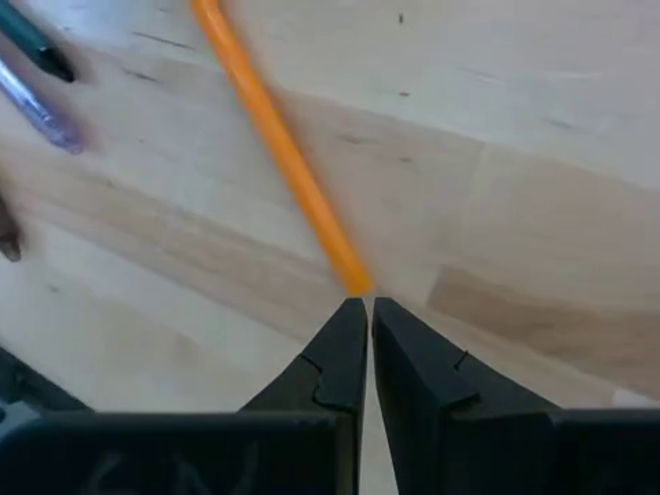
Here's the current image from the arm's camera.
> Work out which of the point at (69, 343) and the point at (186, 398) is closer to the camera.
point at (186, 398)
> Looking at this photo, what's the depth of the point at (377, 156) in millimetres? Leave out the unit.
115
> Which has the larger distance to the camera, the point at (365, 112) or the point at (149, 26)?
point at (149, 26)
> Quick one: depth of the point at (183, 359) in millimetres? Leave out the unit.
158
